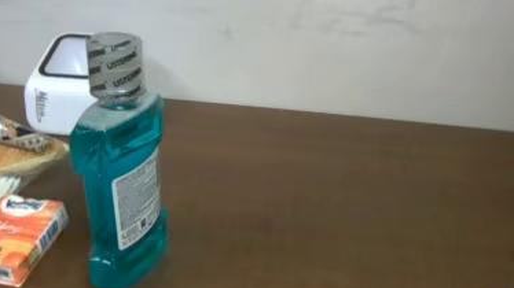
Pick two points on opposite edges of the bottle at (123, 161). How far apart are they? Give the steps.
Real size ≈ 5.6 cm
Edge pixels: (74, 163), (159, 160)
Apparent size = √((159 - 74)² + (163 - 160)²) = 85 px
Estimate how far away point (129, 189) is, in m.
0.288
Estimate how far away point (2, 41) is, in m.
0.622
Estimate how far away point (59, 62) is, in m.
0.526
